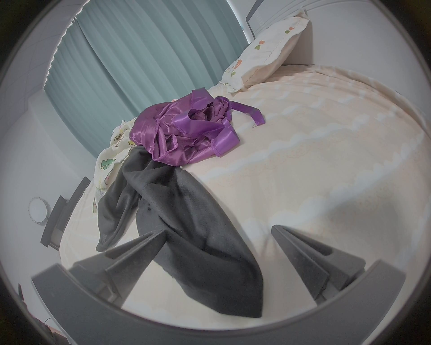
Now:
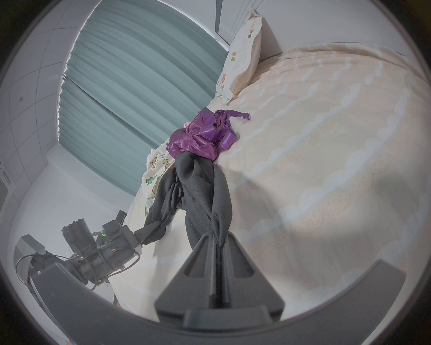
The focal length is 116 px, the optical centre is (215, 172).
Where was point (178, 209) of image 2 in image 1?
[130, 219]
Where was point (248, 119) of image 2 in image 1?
[262, 122]
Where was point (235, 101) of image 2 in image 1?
[243, 94]
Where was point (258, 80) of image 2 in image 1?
[279, 81]
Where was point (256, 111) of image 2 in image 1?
[275, 116]
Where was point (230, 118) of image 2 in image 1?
[233, 112]
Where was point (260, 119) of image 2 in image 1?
[285, 129]
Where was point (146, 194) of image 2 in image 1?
[97, 183]
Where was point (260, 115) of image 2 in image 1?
[284, 123]
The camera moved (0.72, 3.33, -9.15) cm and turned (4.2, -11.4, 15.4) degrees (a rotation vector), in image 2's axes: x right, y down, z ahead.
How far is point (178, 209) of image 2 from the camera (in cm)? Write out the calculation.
Same point in image 1: (130, 219)
Lens distortion: too large to triangulate
Estimated depth: about 26.6 cm
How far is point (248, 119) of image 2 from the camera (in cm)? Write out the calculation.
Same point in image 1: (262, 122)
Lens distortion: too large to triangulate
Estimated depth: about 24.8 cm
